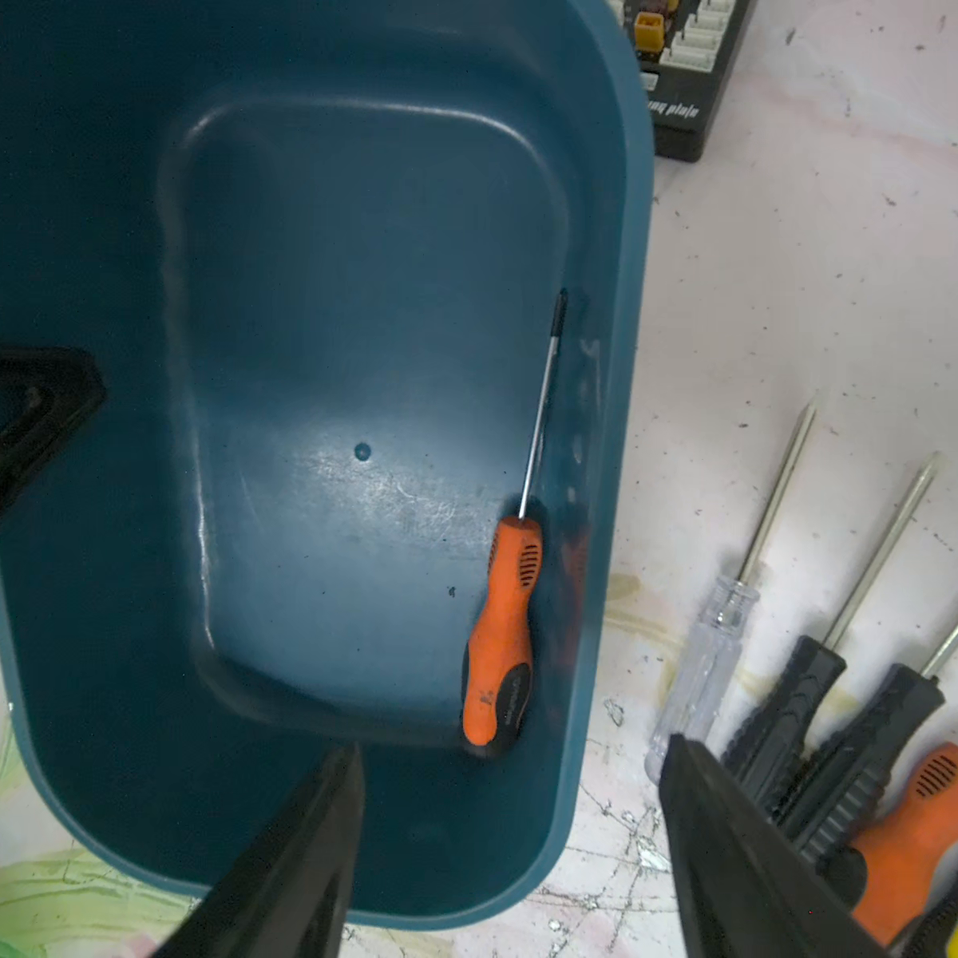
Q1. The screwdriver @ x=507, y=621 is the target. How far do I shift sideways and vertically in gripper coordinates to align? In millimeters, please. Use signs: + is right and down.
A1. -1, 40

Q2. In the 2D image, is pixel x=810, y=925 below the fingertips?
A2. yes

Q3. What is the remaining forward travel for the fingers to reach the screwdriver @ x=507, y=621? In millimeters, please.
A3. 85

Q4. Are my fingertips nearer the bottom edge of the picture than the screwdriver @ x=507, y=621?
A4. yes

